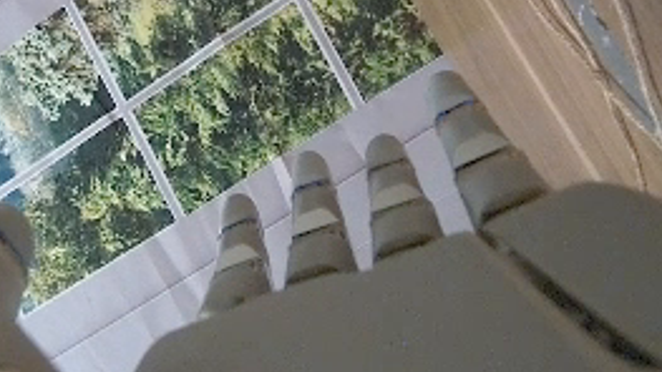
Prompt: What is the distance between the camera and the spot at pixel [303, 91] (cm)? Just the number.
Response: 53.5

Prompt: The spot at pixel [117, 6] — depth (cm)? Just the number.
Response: 51.5

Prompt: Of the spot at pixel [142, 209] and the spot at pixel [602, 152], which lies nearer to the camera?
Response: spot at pixel [602, 152]

